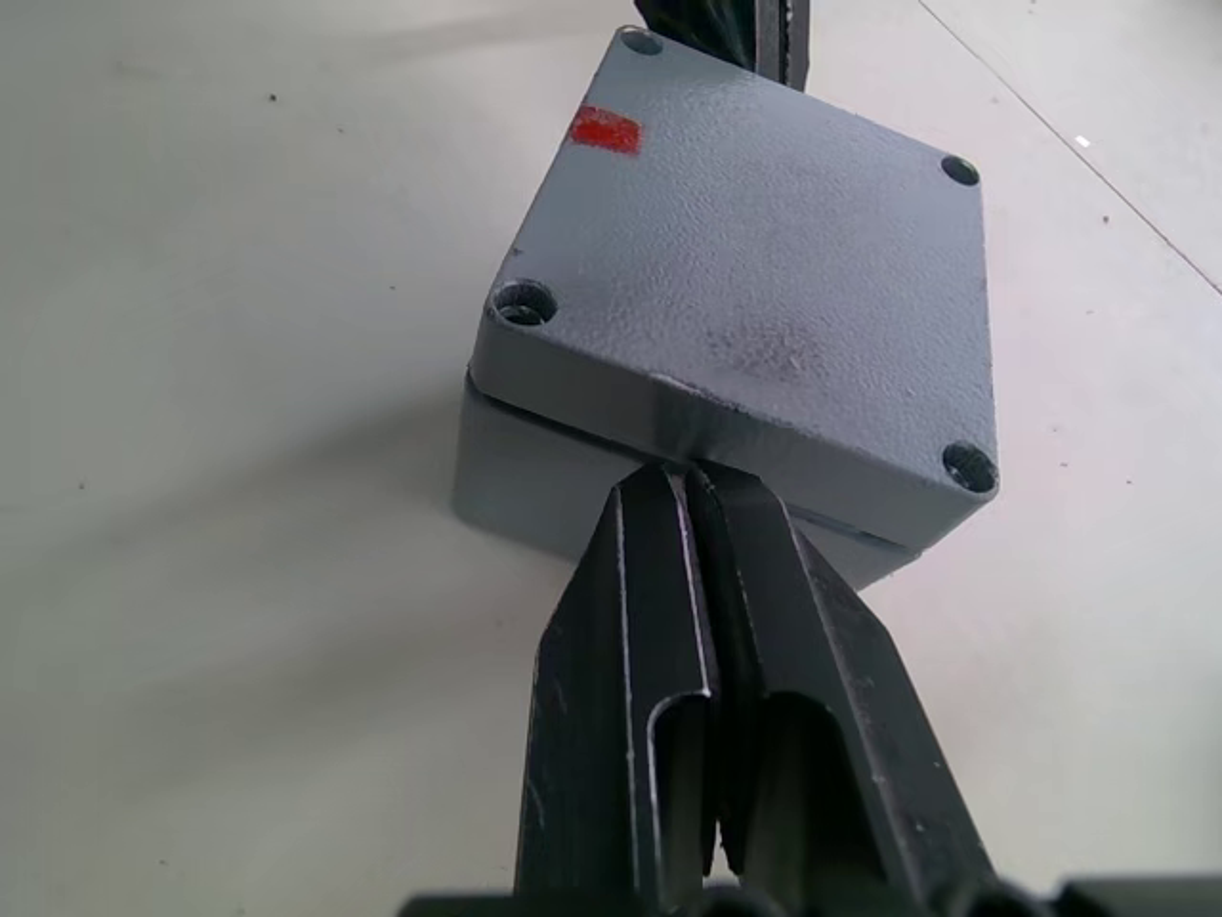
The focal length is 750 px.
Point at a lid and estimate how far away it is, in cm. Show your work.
Location: (764, 287)
Edges: (534, 201), (990, 371)
Apparent span = √((990 − 534)² + (371 − 201)²) = 487 px
True span ≈ 6.8 cm
Depth = focal length × true span / apparent span = 750 × 6.8 / 487 = 10.5 cm
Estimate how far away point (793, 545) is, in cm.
7.7
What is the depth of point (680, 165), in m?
0.113
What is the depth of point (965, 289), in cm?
11.5
